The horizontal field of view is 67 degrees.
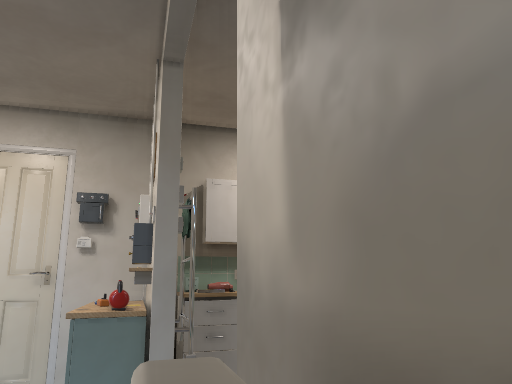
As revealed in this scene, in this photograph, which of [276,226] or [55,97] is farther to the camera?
[55,97]

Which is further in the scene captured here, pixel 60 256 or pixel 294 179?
pixel 60 256

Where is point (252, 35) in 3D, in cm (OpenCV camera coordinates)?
(-0.3, -12.0, 29.9)

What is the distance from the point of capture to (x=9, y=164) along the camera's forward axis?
3159 millimetres

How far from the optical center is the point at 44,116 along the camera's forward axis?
330.2 centimetres

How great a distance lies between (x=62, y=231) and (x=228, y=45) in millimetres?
1992

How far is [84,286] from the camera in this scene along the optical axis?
310.6 cm

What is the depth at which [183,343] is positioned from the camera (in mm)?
2769

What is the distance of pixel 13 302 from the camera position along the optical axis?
2.969m

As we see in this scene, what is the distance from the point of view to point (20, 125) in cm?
323.2

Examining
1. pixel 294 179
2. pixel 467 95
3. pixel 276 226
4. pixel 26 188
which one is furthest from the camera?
pixel 26 188

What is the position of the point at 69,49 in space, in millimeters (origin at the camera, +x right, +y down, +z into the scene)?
(-1186, -906, 2477)

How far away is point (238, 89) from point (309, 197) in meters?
0.183

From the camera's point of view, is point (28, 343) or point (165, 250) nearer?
point (165, 250)

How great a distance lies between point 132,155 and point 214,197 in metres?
0.819

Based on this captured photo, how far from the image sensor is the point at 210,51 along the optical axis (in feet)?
8.254

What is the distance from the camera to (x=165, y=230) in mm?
2060

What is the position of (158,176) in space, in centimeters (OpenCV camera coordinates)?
(-52.9, -8.4, 211.2)

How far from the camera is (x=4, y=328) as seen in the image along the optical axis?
9.563ft

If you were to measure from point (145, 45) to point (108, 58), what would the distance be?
12.48 inches

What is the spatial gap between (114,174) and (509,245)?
3523 millimetres

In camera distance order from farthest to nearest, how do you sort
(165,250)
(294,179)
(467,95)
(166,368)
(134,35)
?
(134,35), (165,250), (294,179), (166,368), (467,95)

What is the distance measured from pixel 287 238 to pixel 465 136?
122 mm
